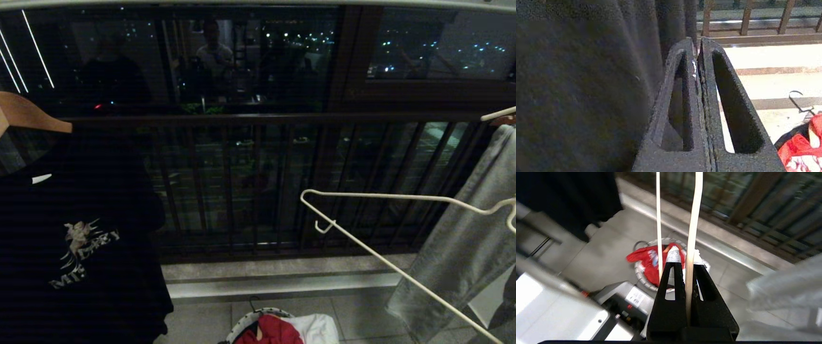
Operator: From this vantage point, how far off is the point at (771, 114)? Answer in feet. Just the number.
Robot: 4.3
Operator: Let me know the depth of the point at (761, 12). Answer in feet. Just the number.
Robot: 3.6
Operator: Estimate how far the point at (795, 161) lies from the point at (761, 12) in the physical scene. Answer in feet. Just the number.
Robot: 1.6
Operator: If you measured from the camera, would the point at (795, 161) or the point at (797, 76) be closer?
Robot: point at (795, 161)
Operator: How far back from the lens is the point at (735, 44)? Answer in feet. Just the number.
Robot: 3.7
Operator: Quick one: depth of the point at (792, 82)? Answer in feet. Just the number.
Robot: 4.0
